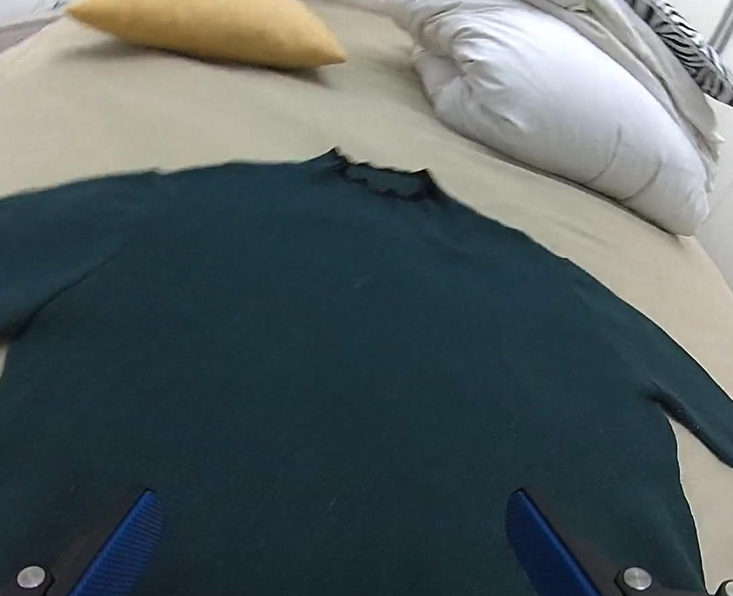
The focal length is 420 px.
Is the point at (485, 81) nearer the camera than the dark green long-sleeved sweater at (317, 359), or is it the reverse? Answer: the dark green long-sleeved sweater at (317, 359)
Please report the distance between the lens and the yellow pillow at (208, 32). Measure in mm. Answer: 479 millimetres
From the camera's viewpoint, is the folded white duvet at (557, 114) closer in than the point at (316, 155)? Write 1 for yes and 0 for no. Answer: 0
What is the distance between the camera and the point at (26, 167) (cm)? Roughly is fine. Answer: 25 centimetres
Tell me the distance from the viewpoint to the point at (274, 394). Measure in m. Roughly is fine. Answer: 0.19 metres
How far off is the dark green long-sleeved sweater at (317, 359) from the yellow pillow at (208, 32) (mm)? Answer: 532 millimetres
